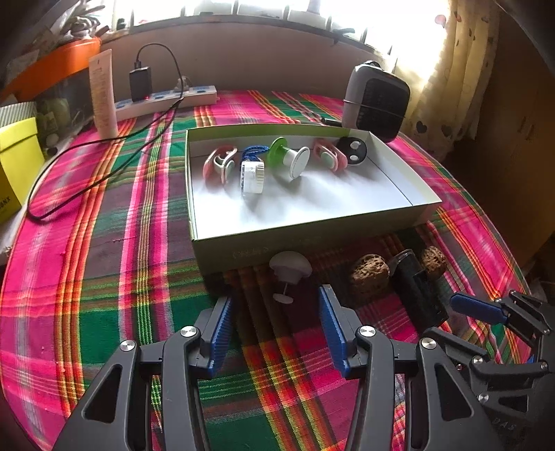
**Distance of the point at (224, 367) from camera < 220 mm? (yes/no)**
yes

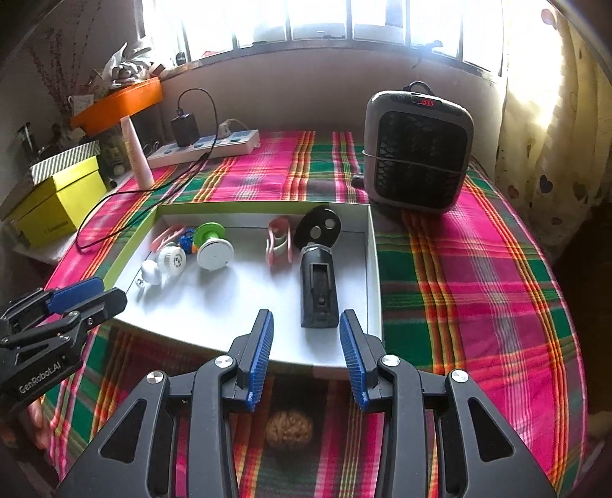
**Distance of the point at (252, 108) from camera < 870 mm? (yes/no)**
yes

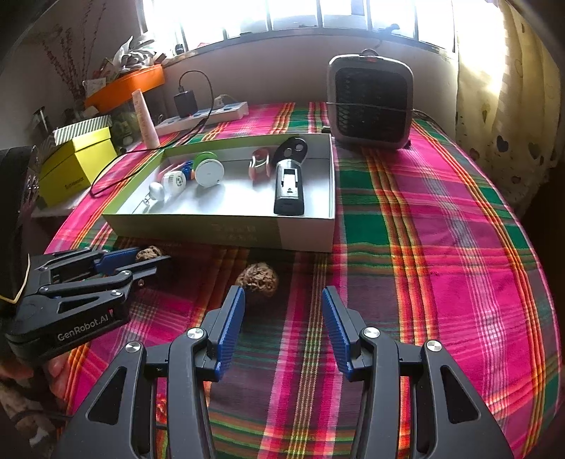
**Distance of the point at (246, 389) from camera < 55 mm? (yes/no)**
no

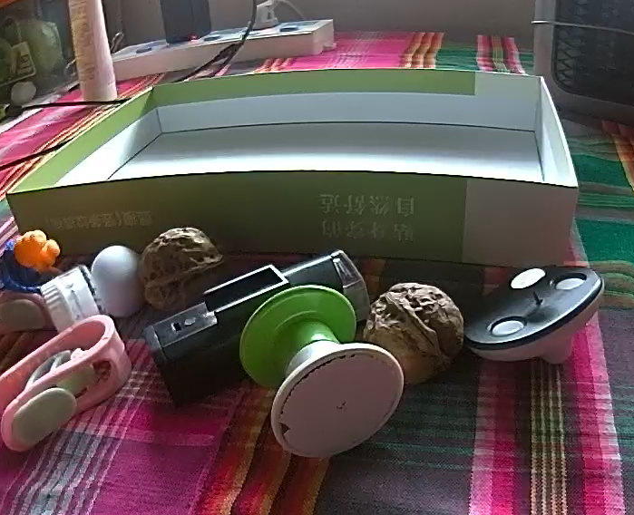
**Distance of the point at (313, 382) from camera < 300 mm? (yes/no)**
yes

